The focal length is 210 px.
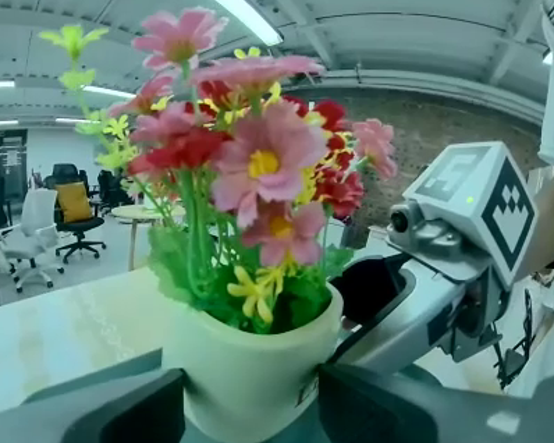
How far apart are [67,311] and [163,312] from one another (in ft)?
0.458

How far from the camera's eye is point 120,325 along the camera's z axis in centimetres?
19.0

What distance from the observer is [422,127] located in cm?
242.4

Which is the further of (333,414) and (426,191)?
(426,191)

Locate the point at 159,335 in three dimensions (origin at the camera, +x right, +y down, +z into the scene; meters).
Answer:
(-0.134, 0.127, 0.193)

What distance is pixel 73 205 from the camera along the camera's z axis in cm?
190.8

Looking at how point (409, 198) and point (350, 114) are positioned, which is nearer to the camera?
point (409, 198)

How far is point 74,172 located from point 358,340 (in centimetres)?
336.7

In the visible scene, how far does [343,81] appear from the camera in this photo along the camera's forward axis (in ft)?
8.658

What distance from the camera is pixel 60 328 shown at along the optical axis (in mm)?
151

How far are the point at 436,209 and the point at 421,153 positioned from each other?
9.854 ft

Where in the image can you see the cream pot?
(256,368)

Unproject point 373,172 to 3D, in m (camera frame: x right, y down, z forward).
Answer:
(1.282, -0.682, 2.772)

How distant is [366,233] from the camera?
111.35 inches

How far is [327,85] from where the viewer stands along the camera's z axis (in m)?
2.816

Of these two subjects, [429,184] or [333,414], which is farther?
[429,184]

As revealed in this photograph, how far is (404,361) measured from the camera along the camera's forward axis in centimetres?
9.5

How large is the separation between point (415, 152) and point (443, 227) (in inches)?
118.52
